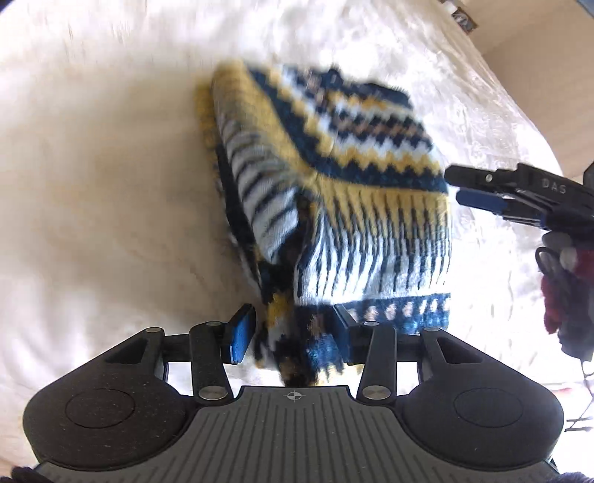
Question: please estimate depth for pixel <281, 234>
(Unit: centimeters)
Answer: ~11 centimeters

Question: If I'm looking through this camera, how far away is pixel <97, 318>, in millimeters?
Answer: ~105 millimeters

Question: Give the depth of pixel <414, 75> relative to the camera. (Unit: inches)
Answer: ~12 inches

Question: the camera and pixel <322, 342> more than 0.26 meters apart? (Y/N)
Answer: N

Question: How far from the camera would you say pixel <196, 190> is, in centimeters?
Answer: ~14 centimeters

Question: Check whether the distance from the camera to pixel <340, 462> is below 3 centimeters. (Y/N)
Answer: N

